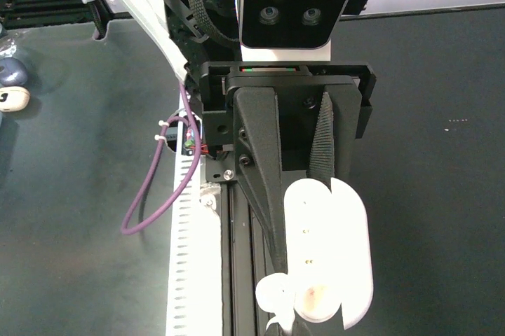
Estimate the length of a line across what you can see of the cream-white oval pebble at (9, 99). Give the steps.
Real span: about 4.6 cm
Edge pixels: (9, 86), (9, 112)
Span in the image = 112 - 86 = 26 px
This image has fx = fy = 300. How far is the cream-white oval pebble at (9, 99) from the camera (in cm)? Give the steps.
Depth = focal length * real span / span in the image = 300 * 4.6 / 26 = 53.1 cm
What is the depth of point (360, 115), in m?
0.184
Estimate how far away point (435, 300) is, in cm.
38.1
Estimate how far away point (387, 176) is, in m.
0.457
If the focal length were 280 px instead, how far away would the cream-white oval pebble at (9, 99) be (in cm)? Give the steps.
Depth = focal length * real span / span in the image = 280 * 4.6 / 26 = 49.5 cm
